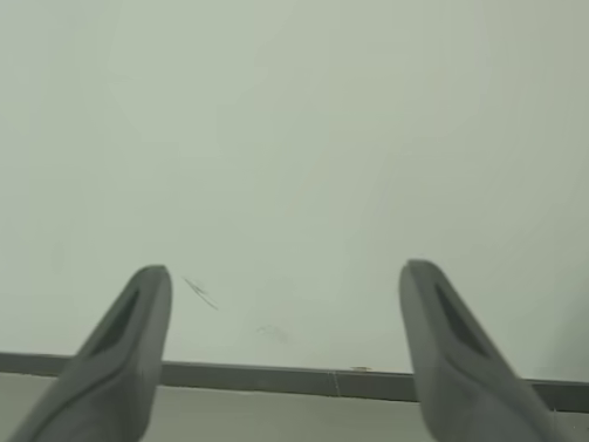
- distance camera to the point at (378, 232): 566 millimeters
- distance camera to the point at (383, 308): 615 millimeters
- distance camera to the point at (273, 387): 727 millimeters
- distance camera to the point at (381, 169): 530 millimeters
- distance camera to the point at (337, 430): 669 millimeters
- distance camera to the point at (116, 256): 685 millimeters
